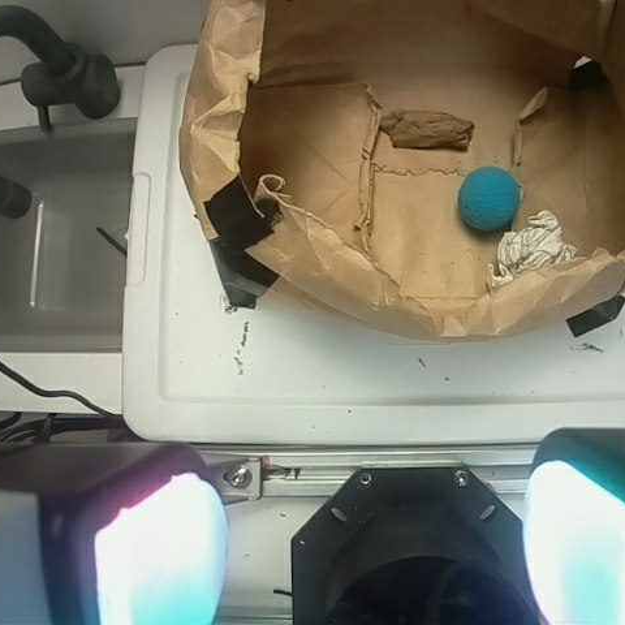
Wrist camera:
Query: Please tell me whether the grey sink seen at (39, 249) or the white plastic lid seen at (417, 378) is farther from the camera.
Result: the grey sink
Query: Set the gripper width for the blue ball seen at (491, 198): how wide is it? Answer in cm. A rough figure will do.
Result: roughly 4cm
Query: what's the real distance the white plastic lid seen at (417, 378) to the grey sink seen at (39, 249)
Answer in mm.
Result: roughly 354mm
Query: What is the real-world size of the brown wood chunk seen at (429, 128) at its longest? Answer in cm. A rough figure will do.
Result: roughly 6cm
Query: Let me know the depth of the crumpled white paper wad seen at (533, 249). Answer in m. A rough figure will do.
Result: roughly 0.25m
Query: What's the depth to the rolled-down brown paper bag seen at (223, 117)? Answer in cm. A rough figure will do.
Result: roughly 19cm
